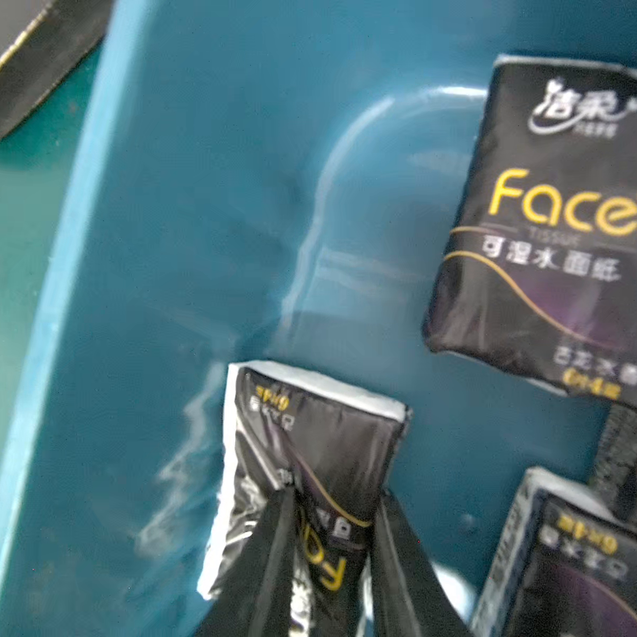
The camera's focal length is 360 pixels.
Q: Report the 3D vector pointing from the gripper's fingertips to the outermost pack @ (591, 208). Axes: x right, y down, z forward. Units: inches.
A: [2.2, -2.8, -0.9]
